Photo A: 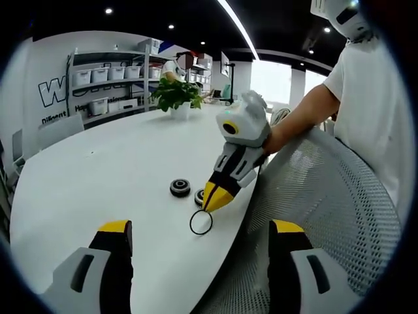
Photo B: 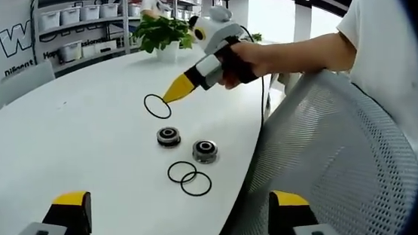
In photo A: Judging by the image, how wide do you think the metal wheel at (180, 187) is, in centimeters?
about 4.3 cm
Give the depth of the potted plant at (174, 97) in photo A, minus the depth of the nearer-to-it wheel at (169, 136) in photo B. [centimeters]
54.5 cm
